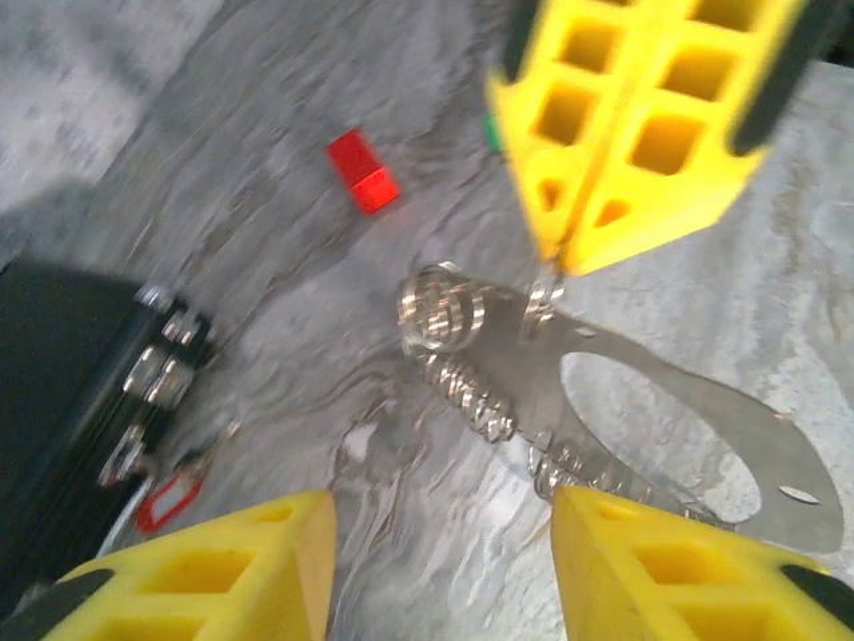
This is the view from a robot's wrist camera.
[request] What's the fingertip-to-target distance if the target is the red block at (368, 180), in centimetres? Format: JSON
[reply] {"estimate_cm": 31.0}
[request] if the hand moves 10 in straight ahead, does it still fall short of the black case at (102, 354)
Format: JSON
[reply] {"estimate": false}
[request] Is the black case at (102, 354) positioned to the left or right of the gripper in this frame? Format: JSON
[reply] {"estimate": "left"}
